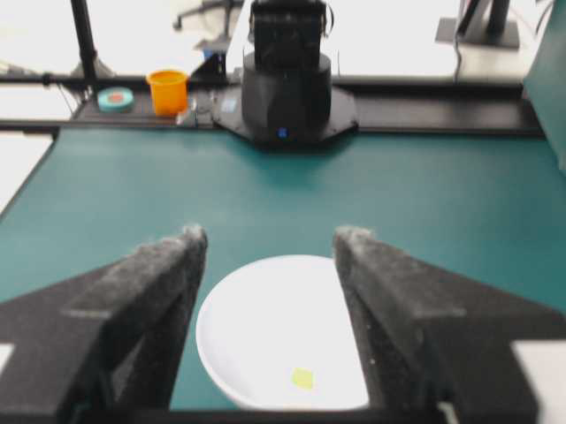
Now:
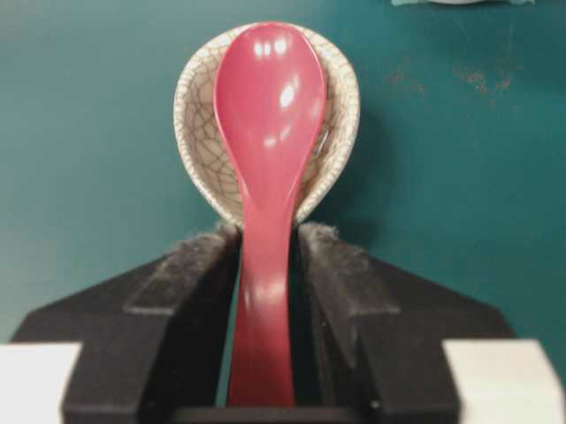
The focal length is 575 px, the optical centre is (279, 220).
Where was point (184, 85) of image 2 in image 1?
out of view
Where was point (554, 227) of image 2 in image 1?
out of view
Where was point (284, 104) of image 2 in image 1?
out of view
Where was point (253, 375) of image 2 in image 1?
out of view
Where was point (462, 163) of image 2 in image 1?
out of view
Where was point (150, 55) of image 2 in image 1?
out of view
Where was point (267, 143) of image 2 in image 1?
out of view
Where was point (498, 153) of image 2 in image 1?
out of view
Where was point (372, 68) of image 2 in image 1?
out of view
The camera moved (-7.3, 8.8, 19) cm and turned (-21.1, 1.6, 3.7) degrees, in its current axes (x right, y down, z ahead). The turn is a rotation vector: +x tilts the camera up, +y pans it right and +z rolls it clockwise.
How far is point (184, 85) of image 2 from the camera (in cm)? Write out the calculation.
Same point in image 1: out of view, so can't triangulate
Depth ≈ 20.5 cm
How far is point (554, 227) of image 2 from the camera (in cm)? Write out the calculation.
Same point in image 1: out of view, so can't triangulate
Depth ≈ 20.6 cm
